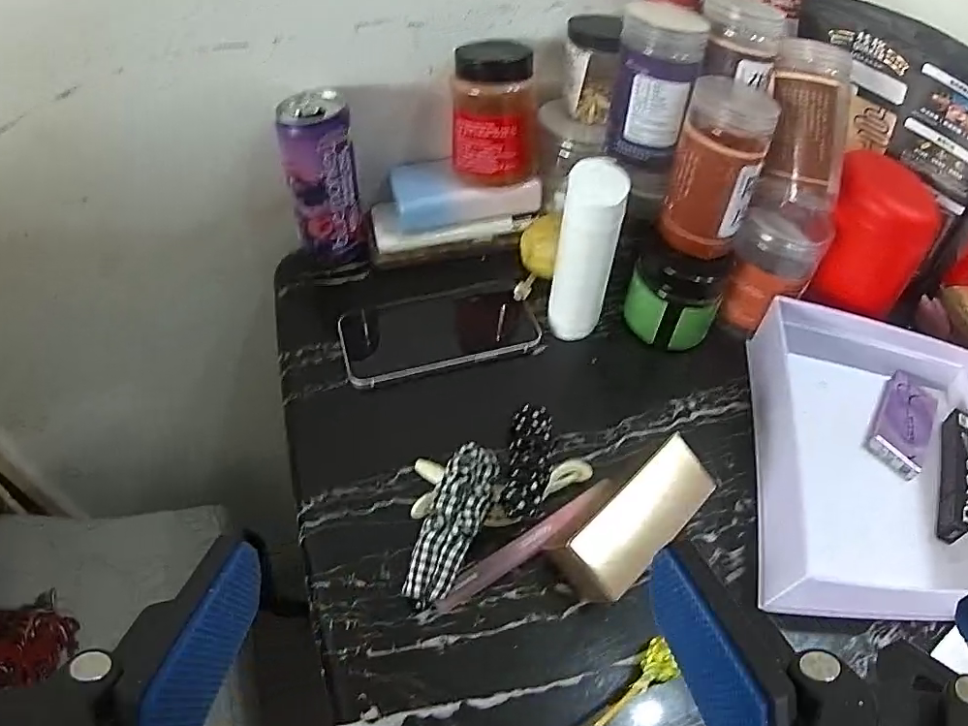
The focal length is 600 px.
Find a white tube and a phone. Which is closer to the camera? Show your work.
White tube: pixel (599, 188), depth ≈ 35.6 cm
Phone: pixel (394, 341), depth ≈ 44.4 cm
Comparison: 35.6 < 44.4
Closer: white tube
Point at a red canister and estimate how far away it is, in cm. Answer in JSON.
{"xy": [885, 214], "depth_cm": 33.9}
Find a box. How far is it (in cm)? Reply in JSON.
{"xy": [836, 542], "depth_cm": 33.7}
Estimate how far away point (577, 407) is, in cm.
41.2
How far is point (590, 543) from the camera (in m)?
0.303
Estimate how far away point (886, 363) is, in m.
0.409
